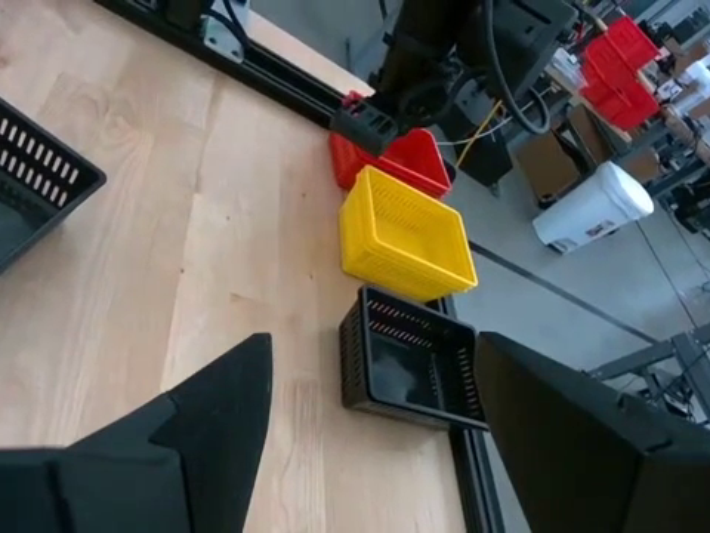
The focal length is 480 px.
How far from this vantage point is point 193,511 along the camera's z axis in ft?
0.196

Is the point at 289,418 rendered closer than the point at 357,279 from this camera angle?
Yes

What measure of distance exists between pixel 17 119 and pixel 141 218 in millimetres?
113

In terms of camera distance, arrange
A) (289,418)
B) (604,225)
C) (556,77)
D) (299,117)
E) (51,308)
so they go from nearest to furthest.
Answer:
(51,308) → (289,418) → (299,117) → (556,77) → (604,225)

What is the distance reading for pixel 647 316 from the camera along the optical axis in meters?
3.779

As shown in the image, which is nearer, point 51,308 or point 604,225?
point 51,308

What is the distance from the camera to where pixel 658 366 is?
267.2 centimetres

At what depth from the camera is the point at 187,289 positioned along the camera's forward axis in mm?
383

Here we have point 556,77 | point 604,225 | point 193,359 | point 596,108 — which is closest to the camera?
point 193,359

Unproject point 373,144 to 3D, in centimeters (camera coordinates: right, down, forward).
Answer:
(1.5, -10.7, 42.1)

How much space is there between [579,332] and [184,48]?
2859 millimetres

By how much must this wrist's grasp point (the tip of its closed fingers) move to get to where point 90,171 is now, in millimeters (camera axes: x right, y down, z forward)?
(-188, -85, 212)

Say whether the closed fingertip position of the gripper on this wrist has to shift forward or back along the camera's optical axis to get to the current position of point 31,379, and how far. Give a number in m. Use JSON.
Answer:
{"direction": "forward", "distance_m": 0.171}

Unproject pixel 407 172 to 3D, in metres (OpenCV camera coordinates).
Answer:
(0.062, -0.114, 0.585)

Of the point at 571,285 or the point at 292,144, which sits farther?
the point at 571,285

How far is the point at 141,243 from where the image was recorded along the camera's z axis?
0.378 meters

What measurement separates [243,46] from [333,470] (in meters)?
0.483

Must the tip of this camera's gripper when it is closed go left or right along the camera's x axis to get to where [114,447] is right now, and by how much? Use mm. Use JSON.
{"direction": "left", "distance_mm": 34}

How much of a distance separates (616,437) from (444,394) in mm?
457

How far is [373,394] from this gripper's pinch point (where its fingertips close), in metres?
0.290

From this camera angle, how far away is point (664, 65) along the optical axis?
10.602ft

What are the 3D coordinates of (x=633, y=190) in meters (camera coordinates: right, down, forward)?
(1.691, -0.464, 2.996)

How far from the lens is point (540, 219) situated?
3.345 meters

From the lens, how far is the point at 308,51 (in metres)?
0.713

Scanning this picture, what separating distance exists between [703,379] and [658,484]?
2.712m

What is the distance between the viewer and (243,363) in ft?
0.280

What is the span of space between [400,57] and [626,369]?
261.7cm
